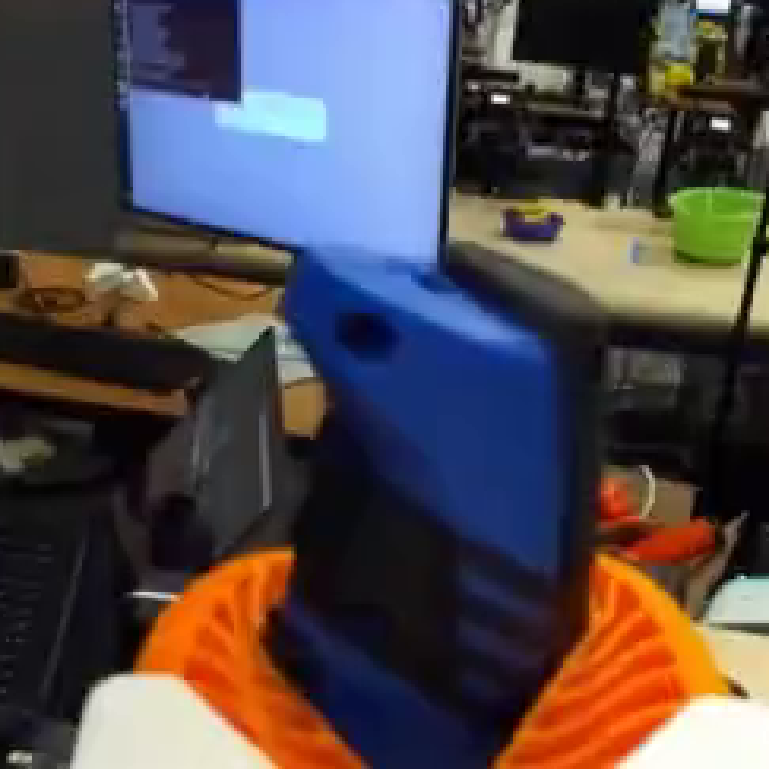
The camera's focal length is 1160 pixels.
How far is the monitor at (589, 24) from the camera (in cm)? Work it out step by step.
Actual size ≈ 62.9 cm
Endpoints: (516, 15), (654, 33)
Size in the image = √((654 − 516)² + (33 − 15)²) = 139 px
Distance = focal length × actual size / size in the image = 1160 × 62.9 / 139 = 524.9 cm
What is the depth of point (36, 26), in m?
3.398
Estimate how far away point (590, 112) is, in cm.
524.4
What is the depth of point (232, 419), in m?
0.919
